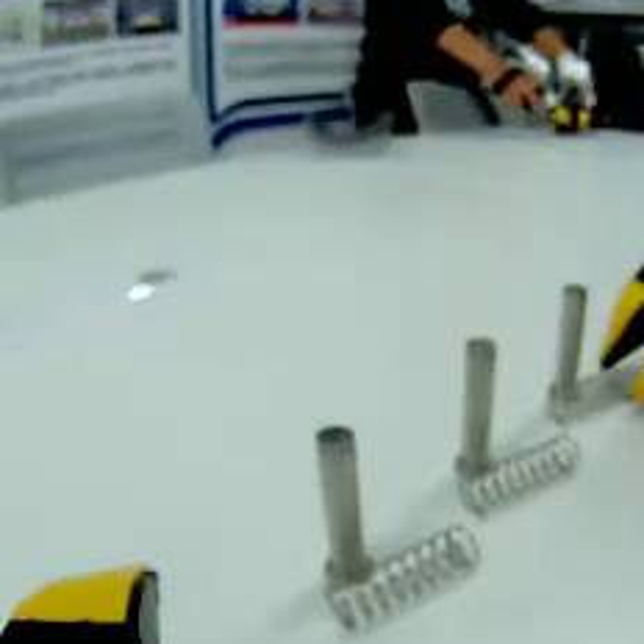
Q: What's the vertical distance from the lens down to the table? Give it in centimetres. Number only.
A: 15.9
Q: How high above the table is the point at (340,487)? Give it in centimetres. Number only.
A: 4.4
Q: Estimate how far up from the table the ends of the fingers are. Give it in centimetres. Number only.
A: 6.1
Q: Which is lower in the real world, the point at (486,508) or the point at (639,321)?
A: point at (486,508)
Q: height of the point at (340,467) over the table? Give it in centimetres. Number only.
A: 5.2
